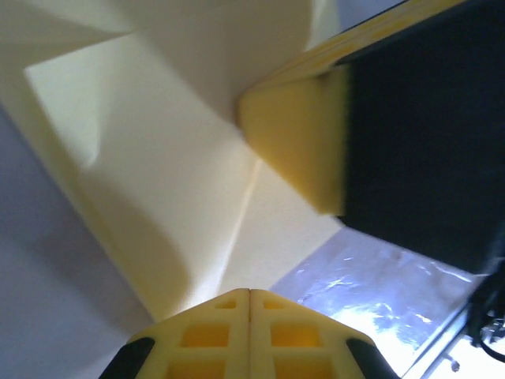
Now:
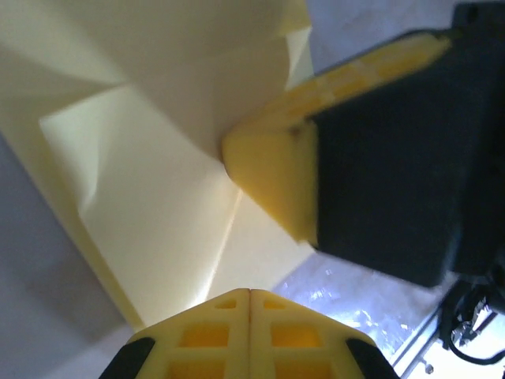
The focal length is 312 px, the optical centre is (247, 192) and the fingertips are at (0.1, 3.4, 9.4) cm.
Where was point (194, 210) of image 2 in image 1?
[207, 181]
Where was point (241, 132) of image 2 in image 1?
[259, 87]
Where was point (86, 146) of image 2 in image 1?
[83, 101]
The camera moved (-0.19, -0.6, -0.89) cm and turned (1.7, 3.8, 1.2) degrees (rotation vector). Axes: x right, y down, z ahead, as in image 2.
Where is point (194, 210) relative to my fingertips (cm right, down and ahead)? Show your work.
In image 1: (207, 181)
Lens distortion: small
Without the rotation = (207, 181) rotated by (-1.7, -3.8, -1.2) degrees = (186, 191)
Parallax in y = 191 − 210 = -19 px
Pixels from centre = 191 − 192 = -1 px
Depth = (focal length × move down − pixels from centre × move ahead) ÷ parallax = (312 × (-0.6) − (-1) × (-0.89)) ÷ (-19) = (-187.2 − 0.89) ÷ (-19) = -188.09 ÷ (-19) = 9.9 cm
Right of the camera = (x − centre x) × depth ÷ focal length = (194 − 247) × 9.9 ÷ 312 = -1.7 cm
Down from the camera = (y − centre y) × depth ÷ focal length = (210 − 192) × 9.9 ÷ 312 = 0.6 cm
From the fingertips = (right, down, depth) − fingertips = (-1.7, 0.6, 9.9) − (0.1, 3.4, 9.4) = (-1.8, -2.8, 0.5) cm
Between the fingers? no
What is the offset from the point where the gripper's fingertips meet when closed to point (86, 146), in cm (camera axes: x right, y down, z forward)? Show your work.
In image 1: (83, 101)
Lens distortion: small
Without the rotation = (83, 101) rotated by (-1.7, -3.8, -1.2) degrees = (55, 111)
Parallax in y = 111 − 146 = -35 px
Pixels from centre = 111 − 192 = -81 px
Depth = (focal length × move down − pixels from centre × move ahead) ÷ parallax = (312 × (-0.6) − (-81) × (-0.89)) ÷ (-35) = (-187.2 − 72.09) ÷ (-35) = -259.29 ÷ (-35) = 7.4 cm
Right of the camera = (x − centre x) × depth ÷ focal length = (86 − 247) × 7.4 ÷ 312 = -3.8 cm
Down from the camera = (y − centre y) × depth ÷ focal length = (146 − 192) × 7.4 ÷ 312 = -1.1 cm
From the fingertips = (right, down, depth) − fingertips = (-3.8, -1.1, 7.4) − (0.1, 3.4, 9.4) = (-3.9, -4.5, -2.0) cm
Between the fingers? no
